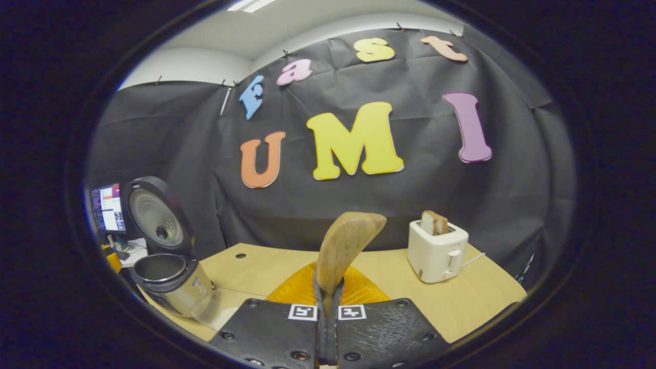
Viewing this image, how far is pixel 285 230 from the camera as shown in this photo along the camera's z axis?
0.76m

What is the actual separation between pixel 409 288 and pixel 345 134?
0.61 metres

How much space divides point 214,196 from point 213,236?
32.2cm

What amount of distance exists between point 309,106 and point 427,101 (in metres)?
0.49

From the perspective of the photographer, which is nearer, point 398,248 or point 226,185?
point 398,248

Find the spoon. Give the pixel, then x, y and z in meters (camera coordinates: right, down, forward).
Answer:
(345, 243), at (0.011, 0.027, 0.090)

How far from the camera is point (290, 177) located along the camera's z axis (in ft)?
2.34

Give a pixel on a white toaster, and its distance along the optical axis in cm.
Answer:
[438,248], 32.3 cm

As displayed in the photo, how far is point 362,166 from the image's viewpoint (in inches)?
22.71

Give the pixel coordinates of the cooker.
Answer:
[169,274]

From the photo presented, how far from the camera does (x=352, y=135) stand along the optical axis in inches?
22.60

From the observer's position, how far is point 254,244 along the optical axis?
2.921 ft

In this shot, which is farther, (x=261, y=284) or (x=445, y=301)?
(x=261, y=284)

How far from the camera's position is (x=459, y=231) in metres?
0.33

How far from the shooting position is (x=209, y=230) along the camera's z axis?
3.130ft

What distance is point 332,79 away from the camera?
575 mm

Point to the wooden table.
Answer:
(477,302)

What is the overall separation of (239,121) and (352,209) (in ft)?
2.98

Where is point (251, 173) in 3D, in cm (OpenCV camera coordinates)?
(-39.1, -15.6, 82.1)

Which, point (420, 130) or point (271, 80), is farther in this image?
point (271, 80)

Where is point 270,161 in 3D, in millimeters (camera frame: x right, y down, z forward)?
(-263, -205, 756)
